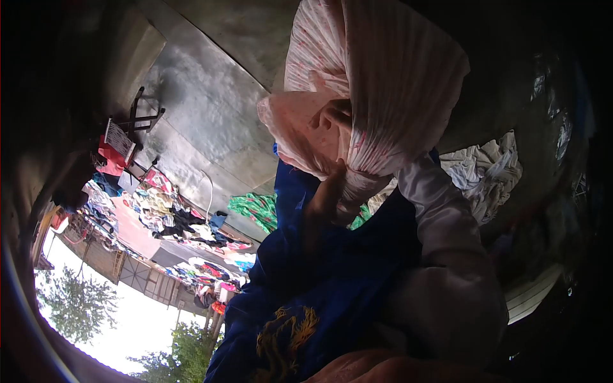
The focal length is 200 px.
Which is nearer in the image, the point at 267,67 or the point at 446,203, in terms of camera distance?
the point at 446,203

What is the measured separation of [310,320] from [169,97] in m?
1.25

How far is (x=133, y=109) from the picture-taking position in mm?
843

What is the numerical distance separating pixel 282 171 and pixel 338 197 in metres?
0.43

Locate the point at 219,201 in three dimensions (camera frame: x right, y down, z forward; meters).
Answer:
(-0.718, 0.166, 1.579)

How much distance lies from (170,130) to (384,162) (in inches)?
50.94

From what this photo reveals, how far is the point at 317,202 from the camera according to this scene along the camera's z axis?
416mm

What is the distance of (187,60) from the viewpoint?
711mm

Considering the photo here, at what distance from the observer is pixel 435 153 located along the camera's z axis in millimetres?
771

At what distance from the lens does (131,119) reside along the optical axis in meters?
0.86

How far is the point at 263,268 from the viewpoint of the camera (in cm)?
38.9

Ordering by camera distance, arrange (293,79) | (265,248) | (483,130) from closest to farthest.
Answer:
1. (265,248)
2. (293,79)
3. (483,130)

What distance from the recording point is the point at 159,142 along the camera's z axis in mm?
1150

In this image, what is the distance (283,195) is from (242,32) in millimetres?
717

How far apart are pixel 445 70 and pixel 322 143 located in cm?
40.3

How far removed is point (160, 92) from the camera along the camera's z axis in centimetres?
86.2

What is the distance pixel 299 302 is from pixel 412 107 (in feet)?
1.38

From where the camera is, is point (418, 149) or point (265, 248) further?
point (265, 248)

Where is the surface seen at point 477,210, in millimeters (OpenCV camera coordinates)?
(1320, 215, 1024)

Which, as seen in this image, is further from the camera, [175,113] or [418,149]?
[175,113]

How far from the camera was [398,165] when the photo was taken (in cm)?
34.2

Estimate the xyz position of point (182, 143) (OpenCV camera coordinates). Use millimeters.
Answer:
(-831, -264, 1151)

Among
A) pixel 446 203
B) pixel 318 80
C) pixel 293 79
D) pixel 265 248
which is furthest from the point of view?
pixel 293 79
